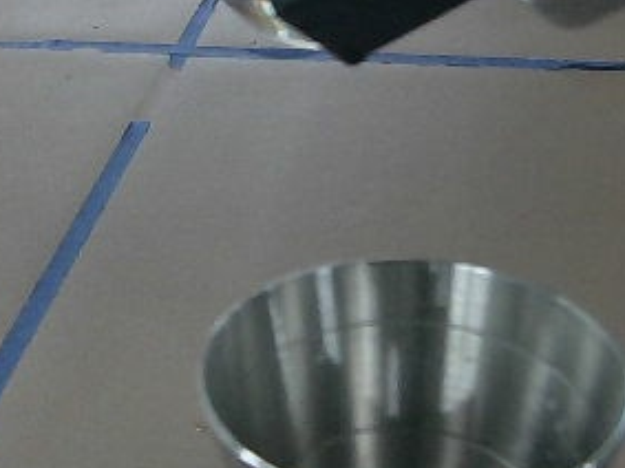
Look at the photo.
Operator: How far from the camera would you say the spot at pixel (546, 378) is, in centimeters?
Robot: 19.0 cm
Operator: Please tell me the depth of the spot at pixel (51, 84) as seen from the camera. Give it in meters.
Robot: 0.532 m
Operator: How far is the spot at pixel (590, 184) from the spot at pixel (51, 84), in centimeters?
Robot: 27.7 cm
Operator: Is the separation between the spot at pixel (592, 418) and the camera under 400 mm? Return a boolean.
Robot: true
